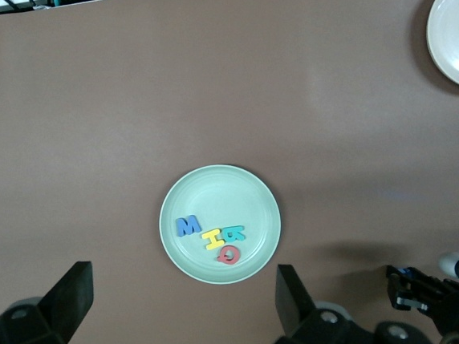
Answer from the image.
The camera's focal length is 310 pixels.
- Find: distance between gripper tips and the mint green plate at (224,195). [cm]
- 36.8 cm.
